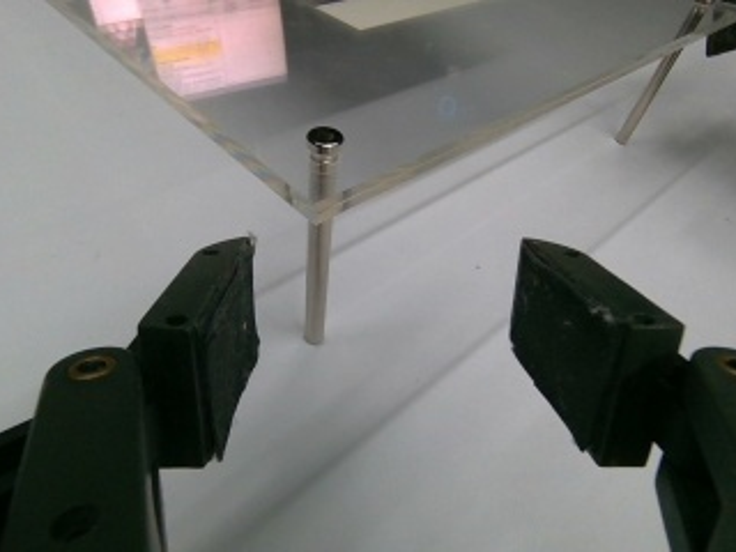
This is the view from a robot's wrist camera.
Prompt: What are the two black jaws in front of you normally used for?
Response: They are normally used for gripping and holding objects between them.

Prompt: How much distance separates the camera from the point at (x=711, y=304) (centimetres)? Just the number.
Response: 20.7

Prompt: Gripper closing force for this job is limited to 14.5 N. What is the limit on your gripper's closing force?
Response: 14.5 N

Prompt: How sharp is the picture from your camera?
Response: Somewhat soft and a little grainy

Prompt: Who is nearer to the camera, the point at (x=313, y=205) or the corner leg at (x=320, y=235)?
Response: point at (x=313, y=205)

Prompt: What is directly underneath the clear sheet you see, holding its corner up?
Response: A thin silvery metal leg is under the corner of the clear sheet, standing on the white surface.

